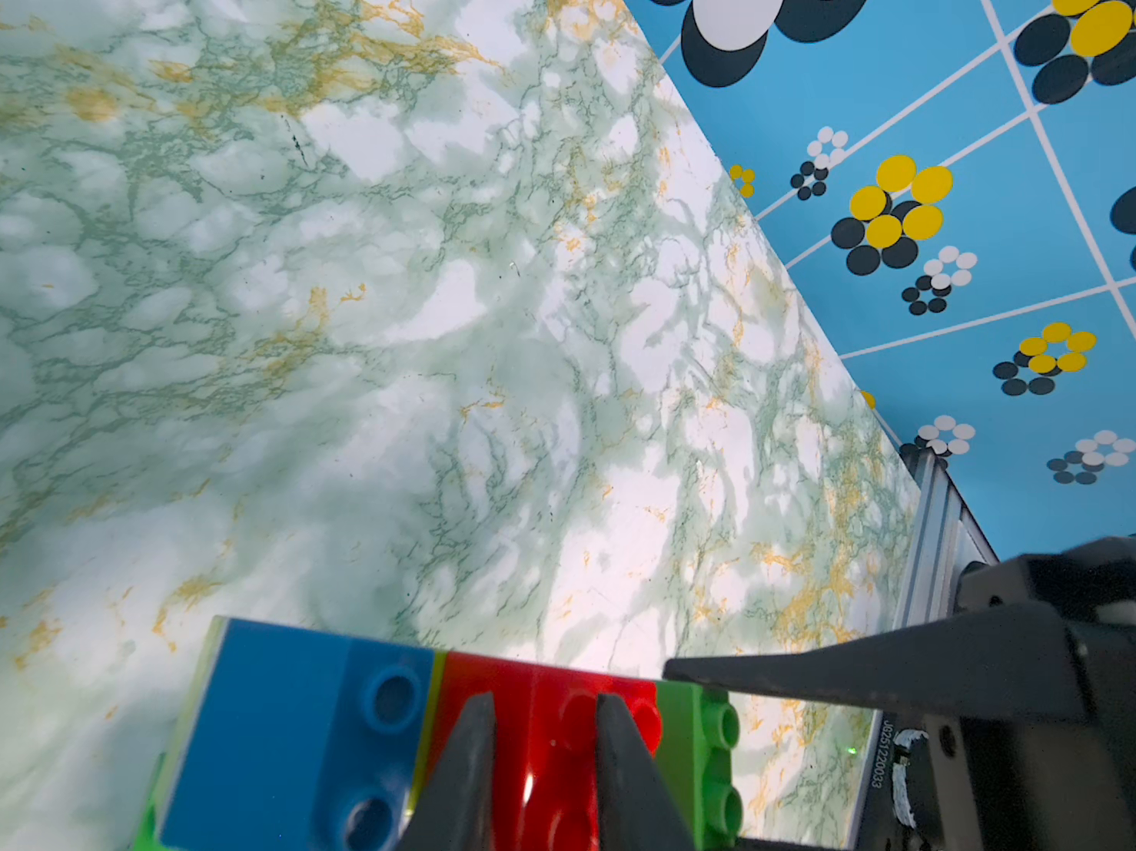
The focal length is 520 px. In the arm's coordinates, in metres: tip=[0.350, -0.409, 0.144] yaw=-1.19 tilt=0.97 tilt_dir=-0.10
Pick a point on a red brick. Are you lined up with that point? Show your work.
Red brick: pixel (549, 766)
Going straight down, the gripper lands at: (532, 725)
Gap right in the picture: about 0.001 m
Gap up in the picture: about -0.006 m
Picture right, in the arm's axes = (cos(yaw), sin(yaw)) = (cos(-1.19), sin(-1.19)) = (0.372, -0.928)
Picture up, in the arm's axes = (-sin(yaw), cos(yaw)) = (0.928, 0.372)
Move = gap right * picture right + gap up * picture up = 0.001 * (0.372, -0.928) + (-0.006) * (0.928, 0.372) = (-0.005, -0.003) m
Target = tip + move = (0.350, -0.409) + (-0.005, -0.003) = (0.345, -0.412) m
Length of the move = sqrt((-0.005)^2 + (-0.003)^2) = 0.006 m
Lined up (within 0.02 m)? 0.006 < 0.02, so yes
